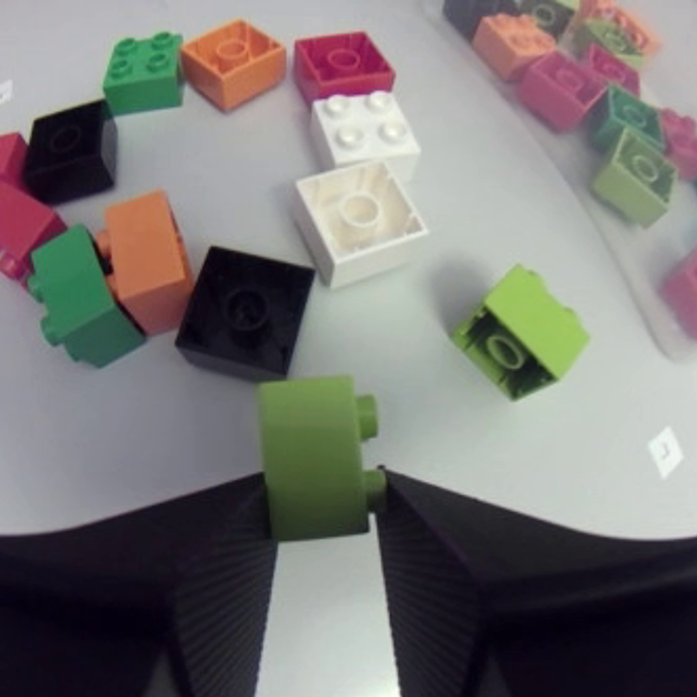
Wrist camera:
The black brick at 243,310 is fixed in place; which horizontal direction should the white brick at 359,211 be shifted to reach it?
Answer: Left
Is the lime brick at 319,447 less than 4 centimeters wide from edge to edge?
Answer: Yep
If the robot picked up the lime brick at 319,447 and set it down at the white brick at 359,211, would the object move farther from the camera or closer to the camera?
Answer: Farther
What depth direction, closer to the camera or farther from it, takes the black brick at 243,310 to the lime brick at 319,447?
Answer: Closer
